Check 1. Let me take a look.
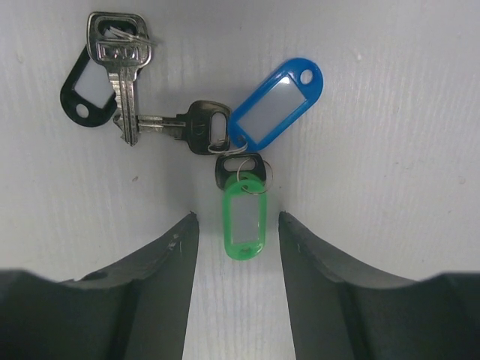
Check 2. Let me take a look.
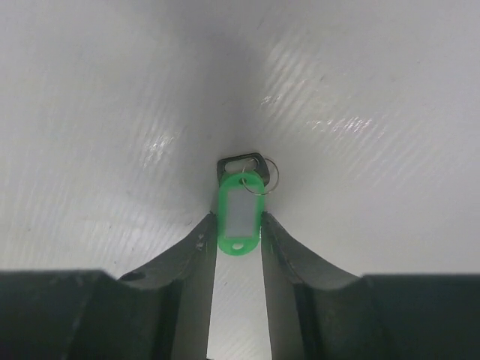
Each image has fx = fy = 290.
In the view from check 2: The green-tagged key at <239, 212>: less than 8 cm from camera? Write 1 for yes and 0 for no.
0
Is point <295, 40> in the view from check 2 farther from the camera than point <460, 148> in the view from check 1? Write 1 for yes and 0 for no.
0
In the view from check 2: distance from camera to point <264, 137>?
13.3 cm
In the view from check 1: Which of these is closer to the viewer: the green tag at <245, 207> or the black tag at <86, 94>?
the black tag
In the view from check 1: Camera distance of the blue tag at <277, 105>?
13.0 cm
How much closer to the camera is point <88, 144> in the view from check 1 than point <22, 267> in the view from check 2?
2.4 cm
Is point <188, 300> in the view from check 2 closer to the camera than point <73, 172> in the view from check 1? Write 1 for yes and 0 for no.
1
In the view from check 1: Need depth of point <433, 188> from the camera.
15.1 cm
